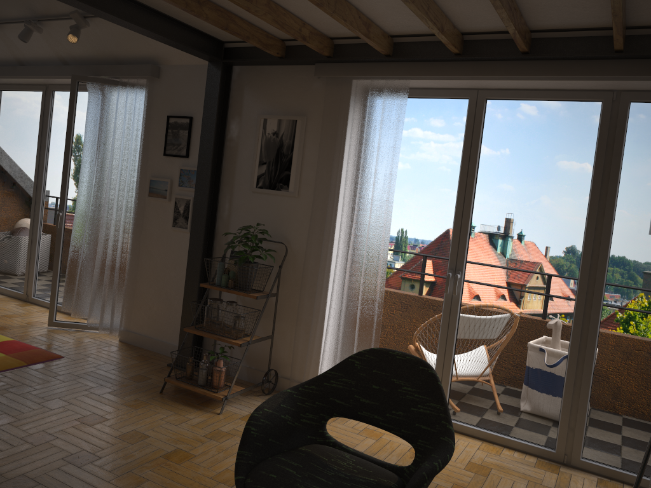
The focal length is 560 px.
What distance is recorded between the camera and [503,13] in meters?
2.61

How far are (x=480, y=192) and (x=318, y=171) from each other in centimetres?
110

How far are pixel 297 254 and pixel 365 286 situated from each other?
607 mm

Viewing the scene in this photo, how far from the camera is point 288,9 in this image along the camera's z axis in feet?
10.7

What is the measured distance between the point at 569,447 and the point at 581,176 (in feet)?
5.36

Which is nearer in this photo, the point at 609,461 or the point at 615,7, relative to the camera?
the point at 615,7

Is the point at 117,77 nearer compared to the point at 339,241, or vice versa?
the point at 339,241

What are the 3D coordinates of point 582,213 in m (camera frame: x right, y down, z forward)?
(1.54, -0.04, 3.38)

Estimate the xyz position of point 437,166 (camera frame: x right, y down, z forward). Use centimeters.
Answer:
(76, -36, 380)

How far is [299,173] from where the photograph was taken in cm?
403

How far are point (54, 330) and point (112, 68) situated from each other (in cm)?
234

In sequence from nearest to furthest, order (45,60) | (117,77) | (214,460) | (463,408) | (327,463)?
1. (327,463)
2. (214,460)
3. (463,408)
4. (117,77)
5. (45,60)

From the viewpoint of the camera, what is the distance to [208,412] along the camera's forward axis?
3.56 metres

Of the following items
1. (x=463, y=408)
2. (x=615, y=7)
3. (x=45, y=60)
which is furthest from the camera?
(x=45, y=60)

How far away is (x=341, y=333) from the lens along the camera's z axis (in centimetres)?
373

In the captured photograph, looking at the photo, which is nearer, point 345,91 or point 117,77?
point 345,91

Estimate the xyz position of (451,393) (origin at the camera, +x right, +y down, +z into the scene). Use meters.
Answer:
(0.83, 1.15, 3.73)

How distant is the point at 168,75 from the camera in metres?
4.67

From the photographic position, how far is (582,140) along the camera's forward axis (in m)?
3.38

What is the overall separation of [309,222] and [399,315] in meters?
0.90

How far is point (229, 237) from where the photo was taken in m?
4.34

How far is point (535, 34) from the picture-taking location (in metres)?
3.18

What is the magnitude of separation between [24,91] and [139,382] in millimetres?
3733
